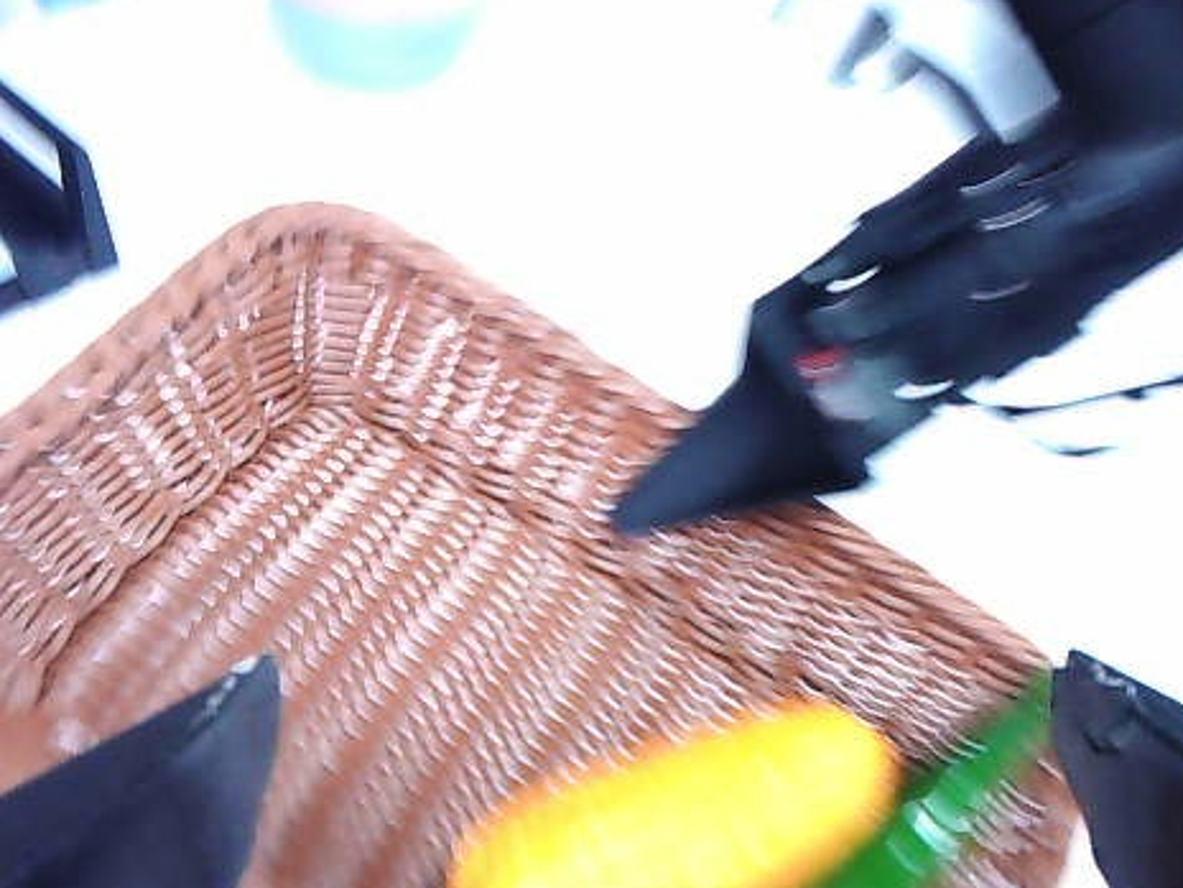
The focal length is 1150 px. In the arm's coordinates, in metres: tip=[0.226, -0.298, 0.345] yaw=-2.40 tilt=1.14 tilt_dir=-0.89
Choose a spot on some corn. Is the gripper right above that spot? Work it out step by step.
Corn: at (664, 861)
Going straight down, the gripper lands: below the image
Offset right in the image ≈ 0.021 m
Offset up in the image ≈ 0.060 m
Image right, in the arm's axes = (cos(yaw), sin(yaw)) = (cos(-2.40), sin(-2.40)) = (-0.737, -0.675)
Image up, in the arm's axes = (-sin(yaw), cos(yaw)) = (0.675, -0.737)
Move = offset right × image right + offset up × image up = 0.021 × (-0.737, -0.675) + 0.060 × (0.675, -0.737) = (0.025, -0.058) m
Target = tip + move = (0.226, -0.298) + (0.025, -0.058) = (0.251, -0.356) m
Distance to move = √(0.025² + (-0.058)²) = 0.063 m
Lined up (within 0.02 m)? 0.063 ≥ 0.02, so no
